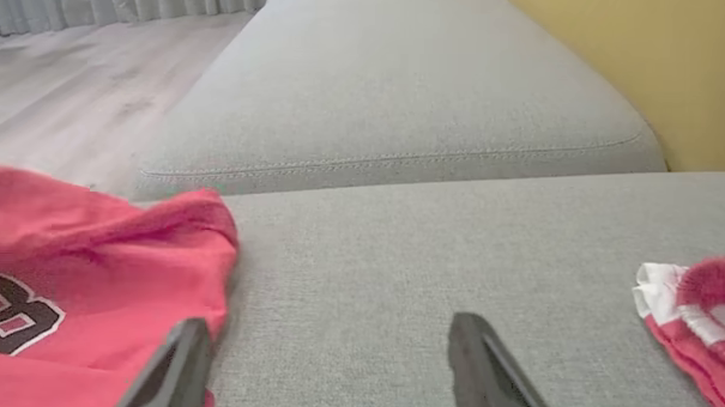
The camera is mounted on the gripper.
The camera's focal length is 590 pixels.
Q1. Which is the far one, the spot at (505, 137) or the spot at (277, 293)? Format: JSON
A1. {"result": "spot at (505, 137)"}

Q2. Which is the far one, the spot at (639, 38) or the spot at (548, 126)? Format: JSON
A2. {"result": "spot at (639, 38)"}

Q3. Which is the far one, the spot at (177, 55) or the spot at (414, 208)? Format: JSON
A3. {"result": "spot at (177, 55)"}

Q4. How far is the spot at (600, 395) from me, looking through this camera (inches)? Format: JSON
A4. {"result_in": 8.8}

